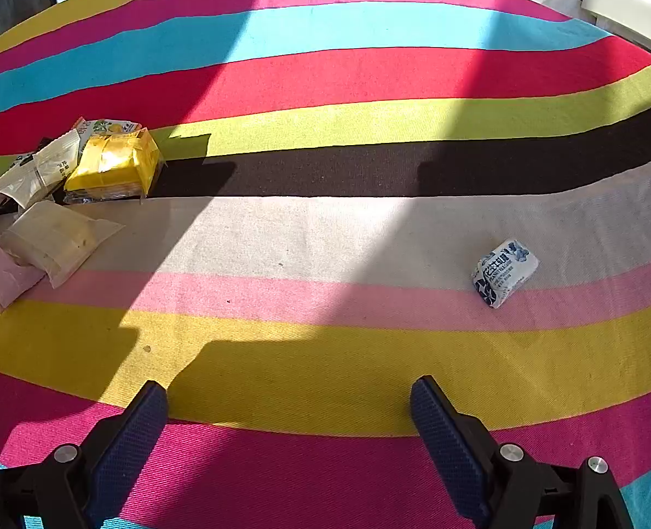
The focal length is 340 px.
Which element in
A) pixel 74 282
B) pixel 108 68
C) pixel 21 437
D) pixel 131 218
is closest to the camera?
pixel 21 437

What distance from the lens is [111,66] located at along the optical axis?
23.8 centimetres

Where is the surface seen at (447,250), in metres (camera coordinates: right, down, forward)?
(0.061, -0.008, 0.163)

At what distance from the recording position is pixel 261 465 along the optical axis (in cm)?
9.7

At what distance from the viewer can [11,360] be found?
10.6cm

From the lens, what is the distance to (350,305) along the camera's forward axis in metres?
0.142

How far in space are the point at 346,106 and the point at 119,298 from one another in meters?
0.190

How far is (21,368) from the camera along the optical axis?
0.104m

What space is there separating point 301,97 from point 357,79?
45 millimetres

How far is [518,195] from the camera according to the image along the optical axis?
17.6cm

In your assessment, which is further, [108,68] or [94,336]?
[108,68]

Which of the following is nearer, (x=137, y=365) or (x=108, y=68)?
(x=137, y=365)

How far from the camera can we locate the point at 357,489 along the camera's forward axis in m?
0.094

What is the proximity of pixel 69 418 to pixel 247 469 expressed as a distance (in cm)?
7.7

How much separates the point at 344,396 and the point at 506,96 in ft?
0.768

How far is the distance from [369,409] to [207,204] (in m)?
0.139

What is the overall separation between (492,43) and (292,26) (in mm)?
175

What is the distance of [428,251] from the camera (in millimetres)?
162

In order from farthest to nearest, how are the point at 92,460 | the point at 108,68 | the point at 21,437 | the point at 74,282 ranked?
1. the point at 108,68
2. the point at 74,282
3. the point at 21,437
4. the point at 92,460

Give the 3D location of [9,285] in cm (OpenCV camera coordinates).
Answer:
(-17.2, 0.7, 12.3)

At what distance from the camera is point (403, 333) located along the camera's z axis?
0.135m

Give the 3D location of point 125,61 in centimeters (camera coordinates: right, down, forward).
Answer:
(-18.3, -20.3, 23.9)

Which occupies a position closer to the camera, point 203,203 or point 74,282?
point 74,282
